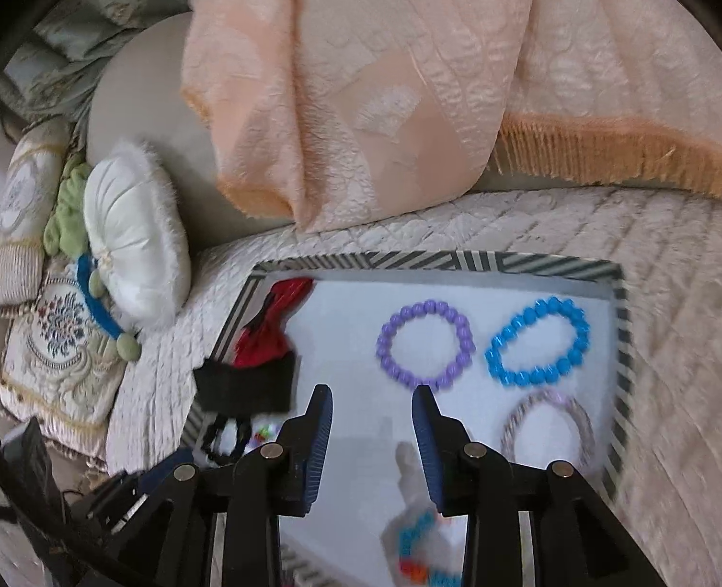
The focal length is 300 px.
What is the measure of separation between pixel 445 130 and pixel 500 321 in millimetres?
144

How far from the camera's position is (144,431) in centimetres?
34.0

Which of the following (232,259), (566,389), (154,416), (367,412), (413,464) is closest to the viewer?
(566,389)

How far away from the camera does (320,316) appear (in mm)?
266

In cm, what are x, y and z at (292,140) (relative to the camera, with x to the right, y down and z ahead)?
(-6.6, -15.0, 25.5)

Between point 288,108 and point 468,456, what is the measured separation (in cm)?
28.6

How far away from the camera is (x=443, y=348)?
190 mm

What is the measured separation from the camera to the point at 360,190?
28.6cm

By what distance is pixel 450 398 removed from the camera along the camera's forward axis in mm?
170

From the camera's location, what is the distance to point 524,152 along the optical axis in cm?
18.5

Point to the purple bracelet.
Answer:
[425,345]

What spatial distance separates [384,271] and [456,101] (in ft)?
0.474

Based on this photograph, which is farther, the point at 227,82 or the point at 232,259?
the point at 232,259

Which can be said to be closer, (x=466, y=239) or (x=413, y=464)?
(x=413, y=464)

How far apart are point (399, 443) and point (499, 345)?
0.088 metres

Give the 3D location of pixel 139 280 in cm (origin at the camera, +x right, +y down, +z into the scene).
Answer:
(-37.8, -3.1, 40.1)

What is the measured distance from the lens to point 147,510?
45 millimetres

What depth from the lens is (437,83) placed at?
0.540ft

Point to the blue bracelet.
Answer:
(538, 341)
